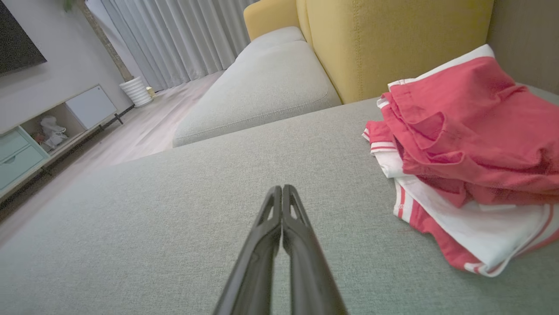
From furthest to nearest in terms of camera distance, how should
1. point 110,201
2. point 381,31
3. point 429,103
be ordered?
point 381,31
point 110,201
point 429,103

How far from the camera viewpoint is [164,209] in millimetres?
310

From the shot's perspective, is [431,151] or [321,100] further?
[321,100]

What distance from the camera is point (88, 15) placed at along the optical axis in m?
2.592

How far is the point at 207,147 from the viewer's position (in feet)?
1.454

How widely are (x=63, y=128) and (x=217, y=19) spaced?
8.093ft

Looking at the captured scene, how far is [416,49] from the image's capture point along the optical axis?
452 millimetres

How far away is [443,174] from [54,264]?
0.496 m

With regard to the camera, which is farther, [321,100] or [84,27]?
[84,27]

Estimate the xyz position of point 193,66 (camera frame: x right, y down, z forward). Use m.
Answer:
(-1.446, -1.808, 3.564)

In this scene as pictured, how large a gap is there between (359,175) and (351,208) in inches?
1.94

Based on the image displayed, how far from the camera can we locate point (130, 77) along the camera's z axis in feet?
9.947

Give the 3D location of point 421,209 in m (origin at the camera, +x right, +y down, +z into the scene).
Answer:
(0.128, 0.031, 0.193)

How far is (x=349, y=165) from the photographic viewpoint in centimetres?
27.1

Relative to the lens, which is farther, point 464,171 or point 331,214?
point 331,214

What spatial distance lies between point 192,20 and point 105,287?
3974mm

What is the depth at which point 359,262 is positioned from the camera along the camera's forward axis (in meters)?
0.184

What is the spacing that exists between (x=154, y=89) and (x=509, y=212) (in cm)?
460.6

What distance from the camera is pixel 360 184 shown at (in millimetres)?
242

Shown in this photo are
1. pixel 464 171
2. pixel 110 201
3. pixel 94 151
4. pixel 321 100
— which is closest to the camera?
pixel 464 171

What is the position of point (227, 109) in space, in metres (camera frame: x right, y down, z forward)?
(-0.164, -0.207, 0.678)

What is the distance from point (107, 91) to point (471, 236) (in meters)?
3.821

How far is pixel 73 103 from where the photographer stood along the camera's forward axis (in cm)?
205.2
